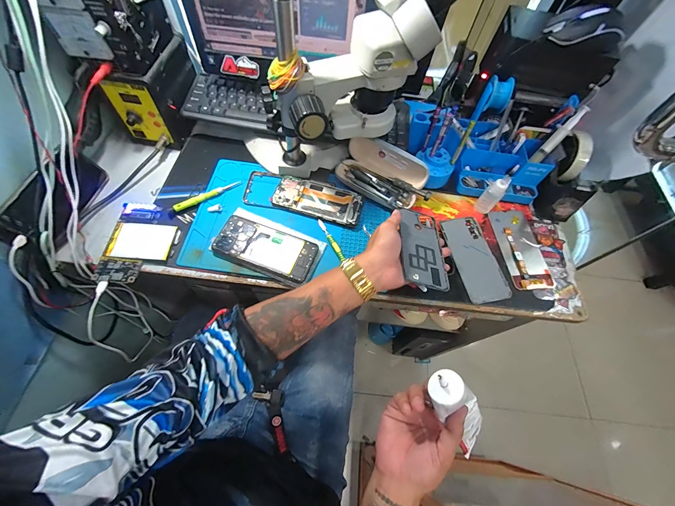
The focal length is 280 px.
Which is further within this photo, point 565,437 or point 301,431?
point 565,437

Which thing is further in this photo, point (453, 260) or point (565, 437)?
point (565, 437)

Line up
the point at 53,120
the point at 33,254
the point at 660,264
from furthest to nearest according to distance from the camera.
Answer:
the point at 660,264
the point at 33,254
the point at 53,120

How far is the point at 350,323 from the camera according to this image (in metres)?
0.632

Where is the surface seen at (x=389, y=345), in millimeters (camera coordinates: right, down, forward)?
(201, 359, 1104)

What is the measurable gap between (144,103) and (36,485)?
1.709ft

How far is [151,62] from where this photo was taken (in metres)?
0.459

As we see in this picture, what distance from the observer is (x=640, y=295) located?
133.8 centimetres

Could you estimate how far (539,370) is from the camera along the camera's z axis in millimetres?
1202

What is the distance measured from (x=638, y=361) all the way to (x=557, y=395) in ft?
2.162

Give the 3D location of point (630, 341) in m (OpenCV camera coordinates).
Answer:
(1.488, 0.448, 1.438)

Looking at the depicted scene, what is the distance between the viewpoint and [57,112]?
0.371 metres

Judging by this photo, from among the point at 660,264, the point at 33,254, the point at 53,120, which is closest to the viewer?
the point at 53,120

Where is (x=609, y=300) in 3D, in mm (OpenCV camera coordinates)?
(1403, 246, 1462)

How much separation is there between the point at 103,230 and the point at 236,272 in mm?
243

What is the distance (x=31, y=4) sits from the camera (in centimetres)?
32.2

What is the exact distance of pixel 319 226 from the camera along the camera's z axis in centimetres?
49.8

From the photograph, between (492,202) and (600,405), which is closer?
(492,202)

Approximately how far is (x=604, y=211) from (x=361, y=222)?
1854 millimetres

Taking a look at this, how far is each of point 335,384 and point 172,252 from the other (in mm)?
368

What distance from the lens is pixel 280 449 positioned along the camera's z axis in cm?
44.8

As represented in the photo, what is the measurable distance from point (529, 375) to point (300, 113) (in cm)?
141.6

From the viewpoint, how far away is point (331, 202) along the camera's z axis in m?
0.517
